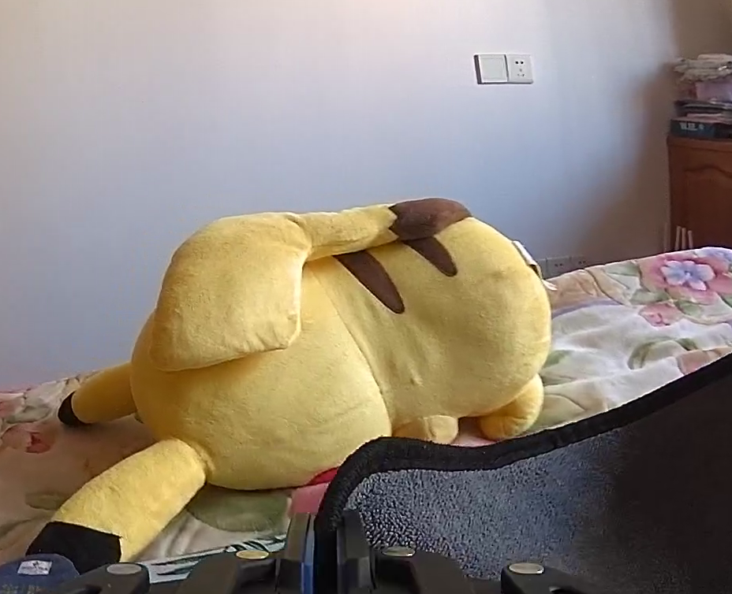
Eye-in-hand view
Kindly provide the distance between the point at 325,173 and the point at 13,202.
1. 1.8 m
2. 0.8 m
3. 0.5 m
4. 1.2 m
2
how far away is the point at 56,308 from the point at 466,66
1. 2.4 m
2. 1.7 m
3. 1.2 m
3
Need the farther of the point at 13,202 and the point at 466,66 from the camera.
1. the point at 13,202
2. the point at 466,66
2
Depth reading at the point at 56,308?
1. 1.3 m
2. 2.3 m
1
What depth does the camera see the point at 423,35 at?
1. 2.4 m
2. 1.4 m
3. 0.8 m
2
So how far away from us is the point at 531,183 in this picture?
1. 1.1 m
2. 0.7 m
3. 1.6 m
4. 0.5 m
3
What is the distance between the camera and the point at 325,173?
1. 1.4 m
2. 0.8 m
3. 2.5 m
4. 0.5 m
1
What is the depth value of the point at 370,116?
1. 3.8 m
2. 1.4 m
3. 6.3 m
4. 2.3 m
2
